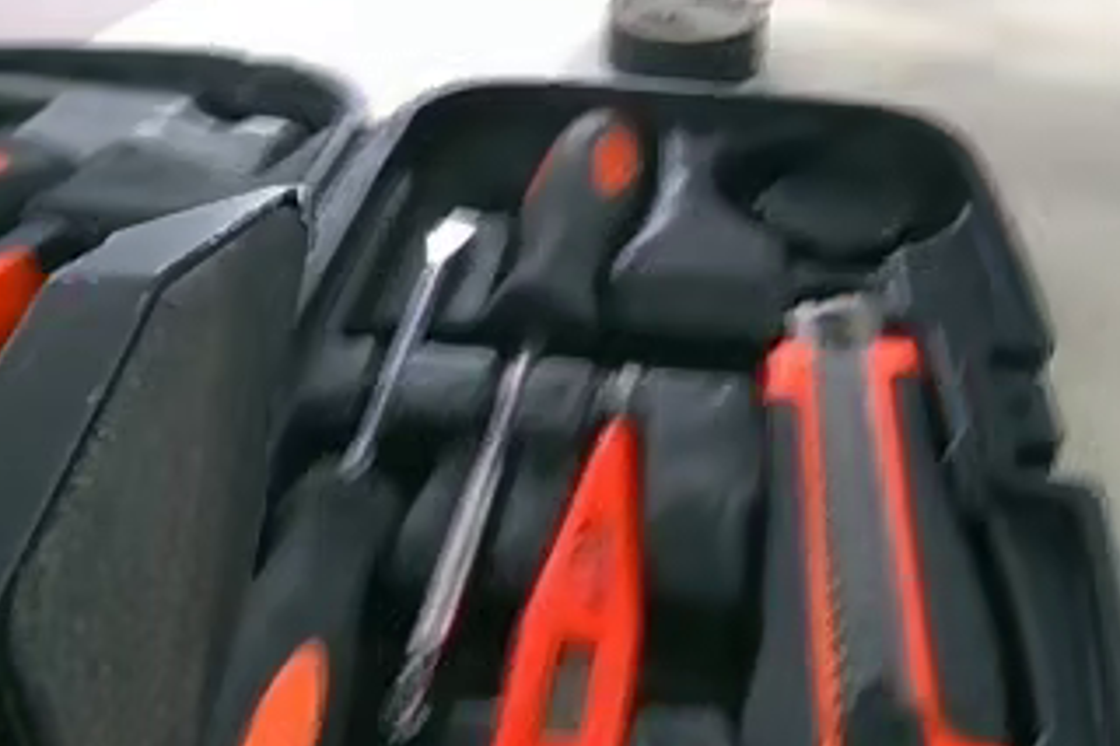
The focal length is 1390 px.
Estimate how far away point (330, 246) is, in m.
0.285
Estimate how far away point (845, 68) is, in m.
0.438
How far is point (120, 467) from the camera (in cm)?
7.0
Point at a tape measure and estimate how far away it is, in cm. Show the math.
Location: (677, 29)
Edges: (611, 22), (764, 38)
Apparent size = sqrt((764 - 611)**2 + (38 - 22)**2) = 154 px
Real size ~ 4.8 cm
Depth = focal length * real size / apparent size = 1390 * 4.8 / 154 = 43.3 cm
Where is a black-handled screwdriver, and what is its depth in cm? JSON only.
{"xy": [593, 180], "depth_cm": 31.3}
